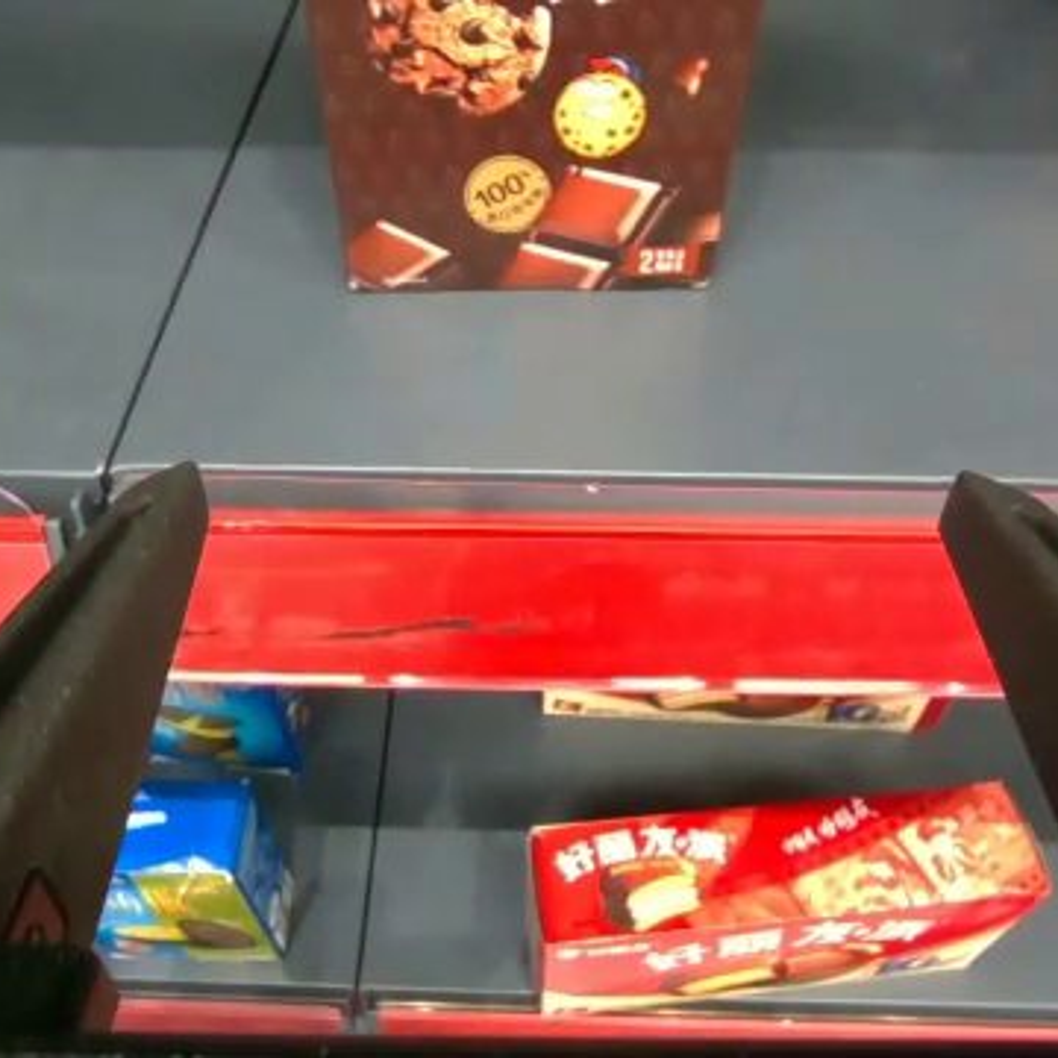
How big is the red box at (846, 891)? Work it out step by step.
Real size ≈ 24.8 cm
Edge pixels: (538, 922), (1044, 872)
Apparent size = √((1044 − 538)² + (922 − 872)²) = 508 px
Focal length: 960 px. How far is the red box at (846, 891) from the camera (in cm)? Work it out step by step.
Depth = focal length × real size / apparent size = 960 × 24.8 / 508 = 46.9 cm
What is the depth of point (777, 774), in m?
0.583
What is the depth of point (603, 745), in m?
0.609
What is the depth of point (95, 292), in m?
0.320
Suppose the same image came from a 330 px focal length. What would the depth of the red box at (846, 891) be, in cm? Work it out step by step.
Depth = focal length × real size / apparent size = 330 × 24.8 / 508 = 16.1 cm
